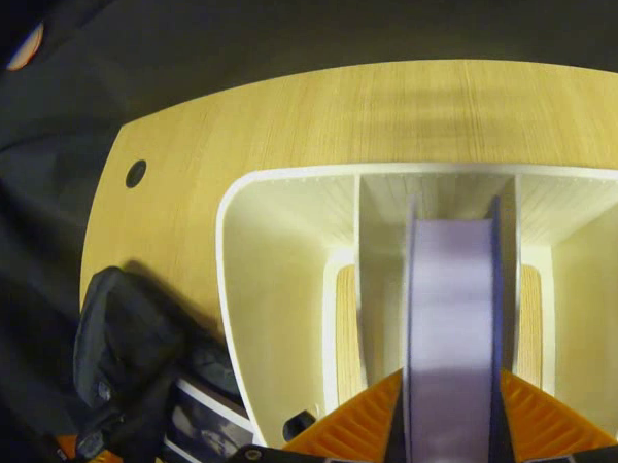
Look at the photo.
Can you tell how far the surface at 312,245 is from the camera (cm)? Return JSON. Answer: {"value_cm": 31.5}
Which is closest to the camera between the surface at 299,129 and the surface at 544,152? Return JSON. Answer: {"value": "surface at 544,152"}
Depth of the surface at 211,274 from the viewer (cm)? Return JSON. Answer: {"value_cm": 40.9}
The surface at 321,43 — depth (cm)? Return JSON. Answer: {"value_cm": 36.7}
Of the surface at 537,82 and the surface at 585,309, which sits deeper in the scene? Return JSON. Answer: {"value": "surface at 537,82"}
